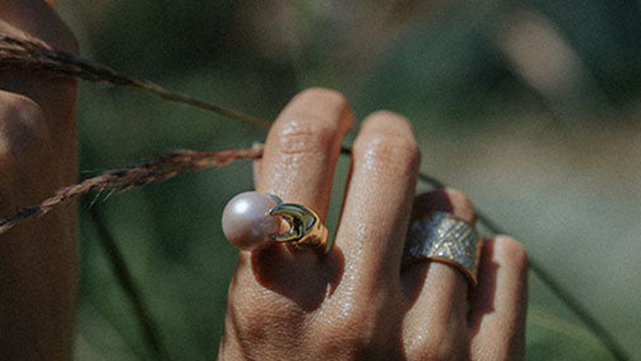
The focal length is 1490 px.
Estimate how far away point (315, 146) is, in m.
0.381
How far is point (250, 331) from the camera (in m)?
0.373
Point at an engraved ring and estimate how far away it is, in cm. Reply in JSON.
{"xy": [444, 243], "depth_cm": 38.3}
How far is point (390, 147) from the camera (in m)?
0.379
